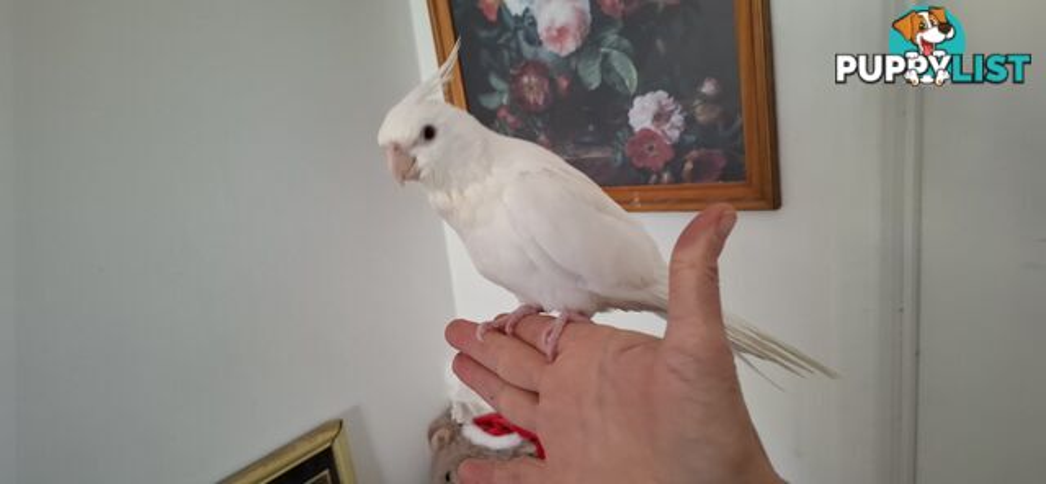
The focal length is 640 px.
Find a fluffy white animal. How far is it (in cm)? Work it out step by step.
Pixel: (538, 221)
Opposite edges: (384, 120), (829, 371)
Apparent size = √((829 − 384)² + (371 − 120)²) = 511 px
Real size ≈ 27.0 cm
Depth = focal length × real size / apparent size = 640 × 27.0 / 511 = 33.8 cm
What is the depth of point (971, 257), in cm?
37.9
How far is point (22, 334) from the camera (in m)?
0.334
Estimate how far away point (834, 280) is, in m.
0.422
